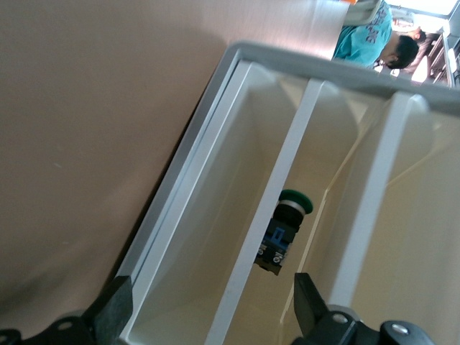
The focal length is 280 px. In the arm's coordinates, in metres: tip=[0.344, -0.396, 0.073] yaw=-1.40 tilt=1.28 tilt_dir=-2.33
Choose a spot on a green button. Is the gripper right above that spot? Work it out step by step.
Green button: pixel (284, 230)
Going straight down, the gripper lands at: (104, 225)
Error right in the image ≈ 0.086 m
Error up in the image ≈ -0.081 m
Image right, in the arm's axes = (cos(yaw), sin(yaw)) = (cos(-1.40), sin(-1.40)) = (0.170, -0.985)
Image up, in the arm's axes = (-sin(yaw), cos(yaw)) = (0.985, 0.170)
Move = error right * image right + error up * image up = 0.086 * (0.170, -0.985) + (-0.081) * (0.985, 0.170) = (-0.065, -0.098) m
Target = tip + move = (0.344, -0.396) + (-0.065, -0.098) = (0.279, -0.494) m
Distance to move = sqrt((-0.065)^2 + (-0.098)^2) = 0.118 m
Lined up (within 0.02 m)? 0.118 >= 0.02, so no
